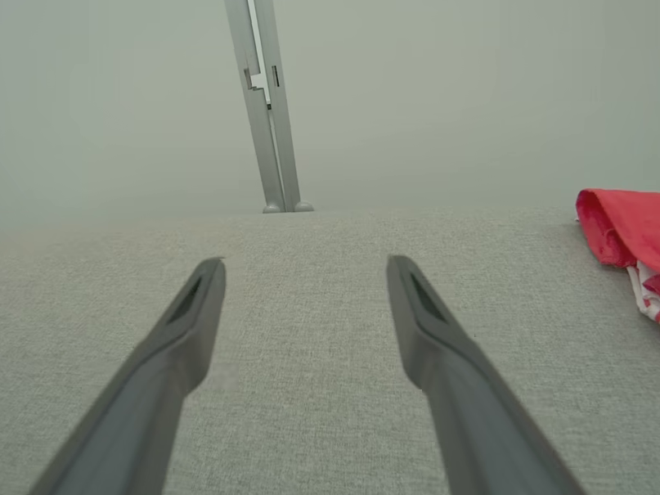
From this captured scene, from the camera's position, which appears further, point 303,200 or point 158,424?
point 303,200

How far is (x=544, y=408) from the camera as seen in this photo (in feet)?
0.738

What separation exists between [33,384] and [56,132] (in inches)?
27.69

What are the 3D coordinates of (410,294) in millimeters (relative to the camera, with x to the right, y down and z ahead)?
(19, 11, 97)

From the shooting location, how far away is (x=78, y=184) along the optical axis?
0.830 m

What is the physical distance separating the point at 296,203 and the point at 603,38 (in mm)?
566

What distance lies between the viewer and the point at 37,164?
81.2cm

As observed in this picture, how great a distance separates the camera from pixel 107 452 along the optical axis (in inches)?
2.24

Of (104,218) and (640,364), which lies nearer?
(640,364)

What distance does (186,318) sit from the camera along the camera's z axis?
8.4 cm

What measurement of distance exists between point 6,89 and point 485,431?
1.007m

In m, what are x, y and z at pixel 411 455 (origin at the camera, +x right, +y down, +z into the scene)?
(0.041, 0.104, 0.209)

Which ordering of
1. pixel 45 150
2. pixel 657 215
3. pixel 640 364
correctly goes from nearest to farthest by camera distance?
pixel 640 364, pixel 657 215, pixel 45 150

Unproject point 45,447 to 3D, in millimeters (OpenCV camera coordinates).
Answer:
(-169, 120, 226)

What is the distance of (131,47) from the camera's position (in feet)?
2.246

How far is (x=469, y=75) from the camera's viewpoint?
67.0cm

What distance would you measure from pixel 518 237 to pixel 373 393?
0.220 m

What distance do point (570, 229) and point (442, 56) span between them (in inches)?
15.77

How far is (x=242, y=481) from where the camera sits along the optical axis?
0.203m

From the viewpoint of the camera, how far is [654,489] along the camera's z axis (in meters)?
0.188

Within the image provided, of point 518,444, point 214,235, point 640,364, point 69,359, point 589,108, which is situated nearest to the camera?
point 518,444

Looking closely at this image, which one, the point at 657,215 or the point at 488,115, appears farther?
the point at 488,115

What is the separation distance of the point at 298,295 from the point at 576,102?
61.8cm
